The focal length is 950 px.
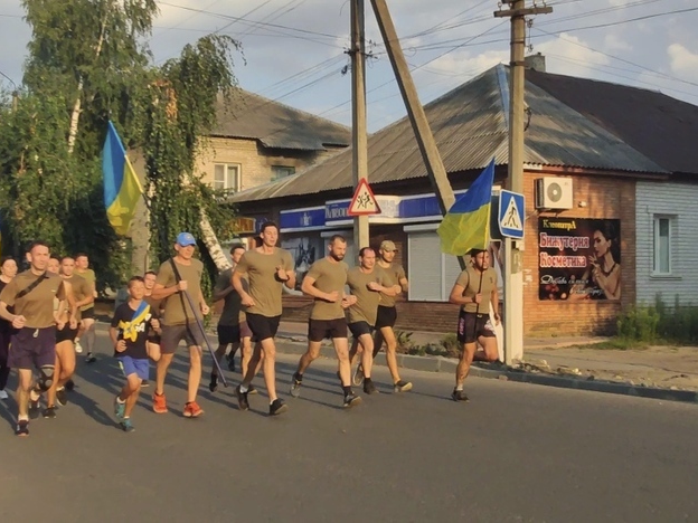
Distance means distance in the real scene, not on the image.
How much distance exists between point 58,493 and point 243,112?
34.5m

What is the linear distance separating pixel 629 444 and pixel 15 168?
2562 centimetres

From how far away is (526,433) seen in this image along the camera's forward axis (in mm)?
8701

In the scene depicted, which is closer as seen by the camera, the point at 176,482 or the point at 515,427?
the point at 176,482

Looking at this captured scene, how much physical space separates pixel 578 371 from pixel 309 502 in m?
8.07

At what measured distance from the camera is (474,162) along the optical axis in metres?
20.7

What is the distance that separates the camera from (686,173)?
73.5 ft

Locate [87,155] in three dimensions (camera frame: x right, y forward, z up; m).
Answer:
(-8.79, 31.69, 3.56)

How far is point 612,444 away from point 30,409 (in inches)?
231

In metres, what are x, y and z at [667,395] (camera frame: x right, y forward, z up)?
(3.77, 11.30, -1.58)

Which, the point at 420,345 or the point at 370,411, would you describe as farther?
the point at 420,345

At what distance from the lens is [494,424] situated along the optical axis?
30.2ft

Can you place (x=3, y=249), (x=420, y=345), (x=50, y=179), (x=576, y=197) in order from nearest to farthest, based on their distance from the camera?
(x=420, y=345), (x=576, y=197), (x=50, y=179), (x=3, y=249)

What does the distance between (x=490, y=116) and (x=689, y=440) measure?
15.6m

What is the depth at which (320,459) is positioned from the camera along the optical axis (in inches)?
299

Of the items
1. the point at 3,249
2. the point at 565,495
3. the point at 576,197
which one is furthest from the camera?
the point at 3,249

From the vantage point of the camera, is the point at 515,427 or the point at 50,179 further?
the point at 50,179

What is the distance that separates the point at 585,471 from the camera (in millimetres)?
7055

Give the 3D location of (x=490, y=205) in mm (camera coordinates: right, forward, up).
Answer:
(2016, 13546, 805)

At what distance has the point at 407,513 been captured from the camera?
595 cm

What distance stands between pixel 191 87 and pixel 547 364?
15163 millimetres

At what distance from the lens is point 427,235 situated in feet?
74.0

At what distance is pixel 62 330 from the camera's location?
10.3 metres
